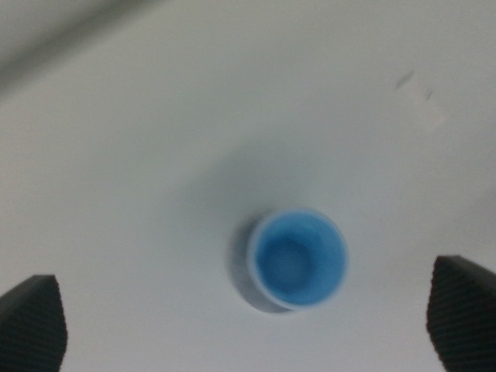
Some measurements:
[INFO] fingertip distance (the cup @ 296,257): 28.8 cm
